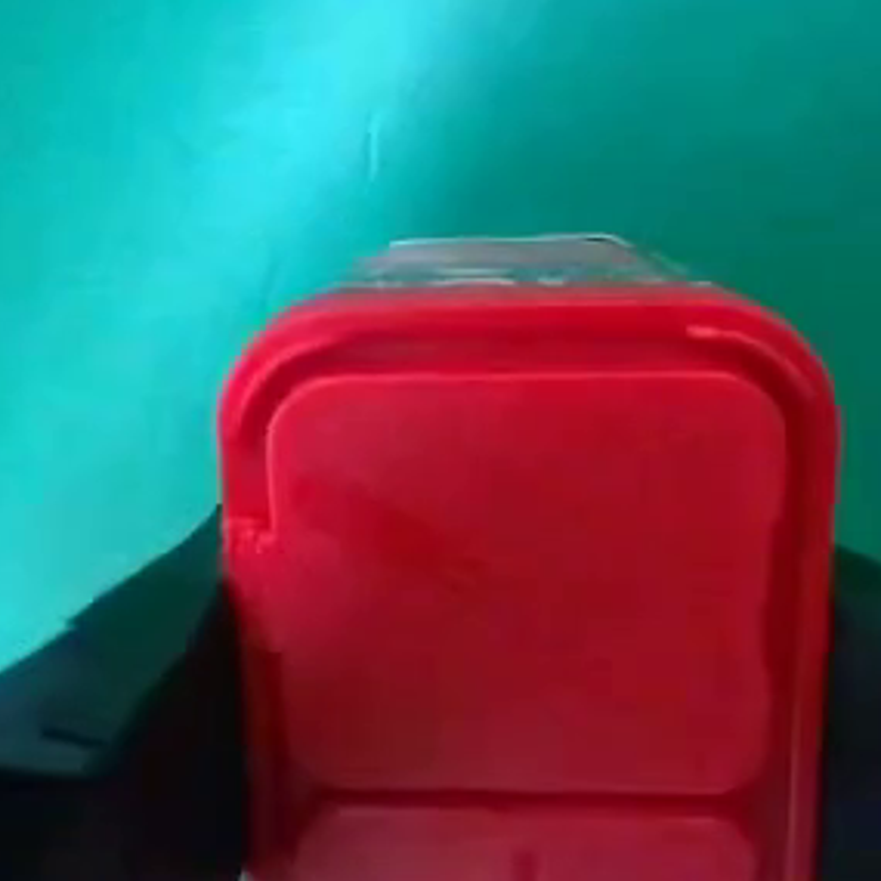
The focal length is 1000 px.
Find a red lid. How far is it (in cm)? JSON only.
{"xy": [523, 480], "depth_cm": 7.4}
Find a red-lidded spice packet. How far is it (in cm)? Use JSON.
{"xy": [523, 582], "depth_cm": 7.6}
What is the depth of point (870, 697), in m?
0.074
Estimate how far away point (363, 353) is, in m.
0.073
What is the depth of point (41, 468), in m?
0.163
